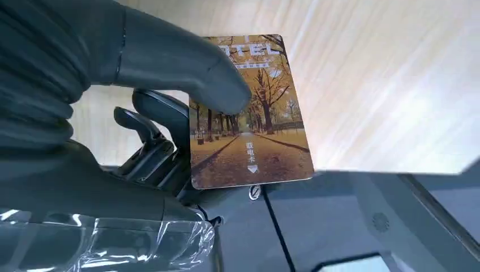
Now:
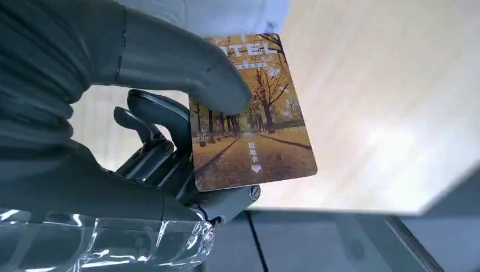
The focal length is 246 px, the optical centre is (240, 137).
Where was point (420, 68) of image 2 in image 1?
out of view
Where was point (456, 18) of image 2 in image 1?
out of view
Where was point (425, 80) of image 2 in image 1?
out of view
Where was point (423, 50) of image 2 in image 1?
out of view
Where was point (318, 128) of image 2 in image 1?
[321, 31]
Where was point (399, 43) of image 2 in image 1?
out of view
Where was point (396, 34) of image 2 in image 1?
out of view
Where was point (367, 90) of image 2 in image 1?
out of view
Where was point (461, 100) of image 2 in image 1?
out of view
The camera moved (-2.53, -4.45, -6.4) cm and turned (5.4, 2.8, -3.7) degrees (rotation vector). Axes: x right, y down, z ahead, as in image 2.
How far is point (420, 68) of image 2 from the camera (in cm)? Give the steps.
Match in image 1: out of view, so can't triangulate
Depth by eye ≈ 23.0 cm
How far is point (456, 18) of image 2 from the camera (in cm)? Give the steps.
Match in image 1: out of view, so can't triangulate
Depth by eye ≈ 20.5 cm
